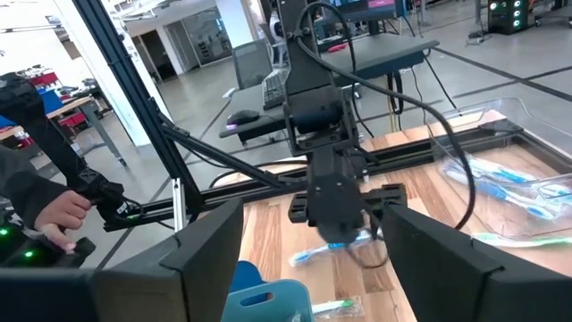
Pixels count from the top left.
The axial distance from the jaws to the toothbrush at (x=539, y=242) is 232mm.
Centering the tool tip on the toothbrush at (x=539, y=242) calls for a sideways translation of 333mm right.
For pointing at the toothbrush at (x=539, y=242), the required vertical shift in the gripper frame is down.
